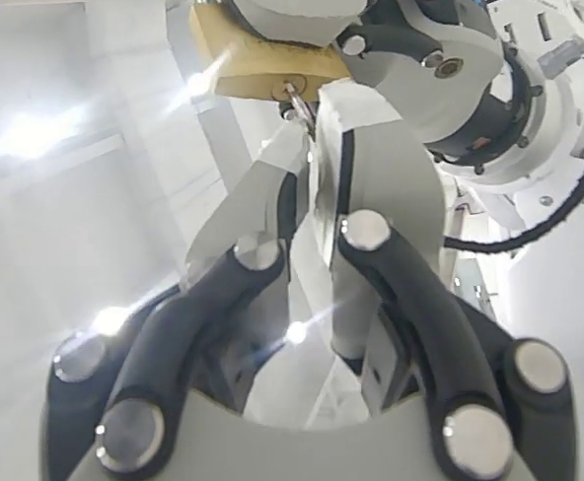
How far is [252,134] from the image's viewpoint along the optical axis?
472.5cm

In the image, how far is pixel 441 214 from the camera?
114 mm

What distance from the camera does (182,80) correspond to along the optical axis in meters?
4.131

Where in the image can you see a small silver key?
(297,105)

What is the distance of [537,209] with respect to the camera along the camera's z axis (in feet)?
1.057

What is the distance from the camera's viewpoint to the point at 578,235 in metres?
0.371

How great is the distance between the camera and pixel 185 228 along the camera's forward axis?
13.149 ft
